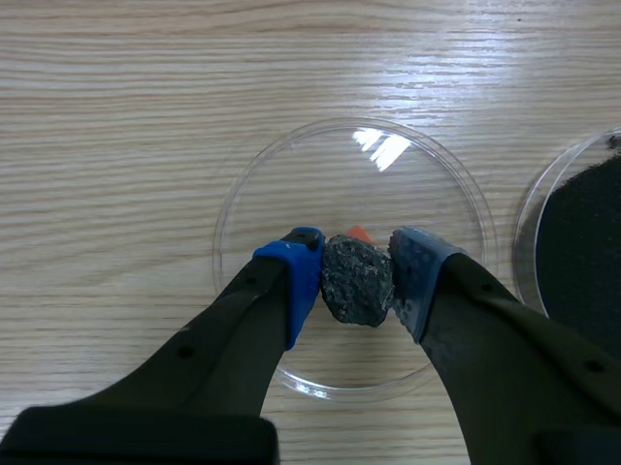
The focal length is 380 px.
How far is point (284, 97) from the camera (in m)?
0.13
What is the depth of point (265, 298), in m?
0.10
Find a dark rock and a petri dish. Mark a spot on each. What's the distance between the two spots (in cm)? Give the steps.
Dark rock: pixel (356, 273), depth: about 12.9 cm
Petri dish: pixel (337, 174), depth: about 13.2 cm
Gap in the image plane: about 3.5 cm
Depth gap = 13.2 - 12.9 = 0.3 cm
Straight-line distance = sqrt(gap in the image plane^2 + depth gap^2) = sqrt(3.5^2 + 0.3^2) = 3.5 cm
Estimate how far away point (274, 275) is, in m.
0.10
